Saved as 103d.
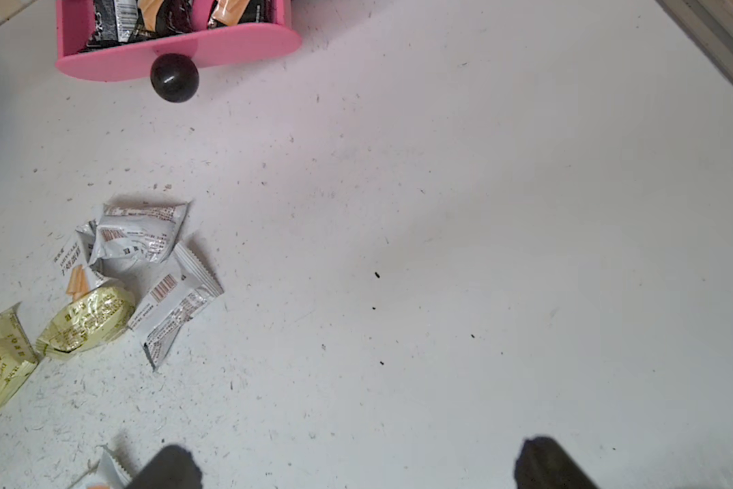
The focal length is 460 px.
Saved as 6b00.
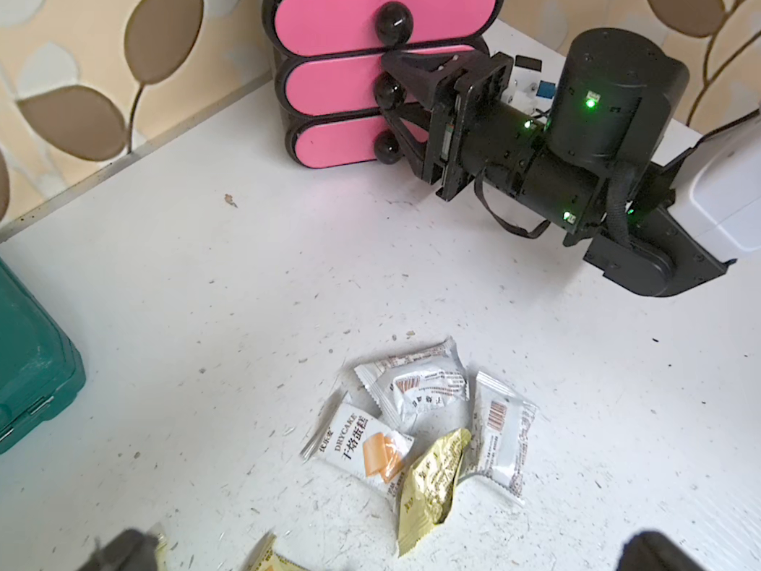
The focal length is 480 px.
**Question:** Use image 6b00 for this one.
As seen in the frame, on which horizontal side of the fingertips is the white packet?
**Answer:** right

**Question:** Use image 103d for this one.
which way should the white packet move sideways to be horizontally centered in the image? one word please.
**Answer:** right

